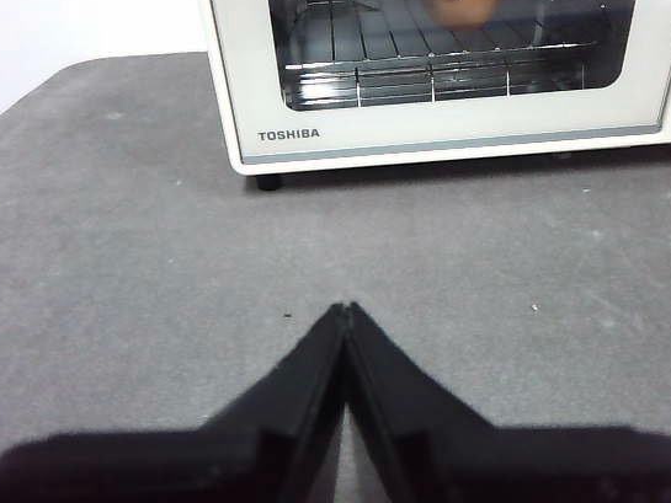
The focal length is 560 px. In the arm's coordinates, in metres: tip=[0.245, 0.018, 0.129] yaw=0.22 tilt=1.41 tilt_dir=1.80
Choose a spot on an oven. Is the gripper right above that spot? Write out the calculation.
Oven: pixel (433, 133)
Spot straight below the gripper: below the image
Error right in the image ≈ 0.059 m
Error up in the image ≈ 0.273 m
Image right, in the arm's axes = (cos(yaw), sin(yaw)) = (cos(0.22), sin(0.22)) = (0.976, 0.218)
Image up, in the arm's axes = (-sin(yaw), cos(yaw)) = (-0.218, 0.976)
Move = error right * image right + error up * image up = 0.059 * (0.976, 0.218) + 0.273 * (-0.218, 0.976) = (-0.002, 0.279) m
Target = tip + move = (0.245, 0.018) + (-0.002, 0.279) = (0.243, 0.297) m
Length of the move = sqrt((-0.002)^2 + 0.279^2) = 0.279 m
Lined up (within 0.02 m)? 0.279 >= 0.02, so no
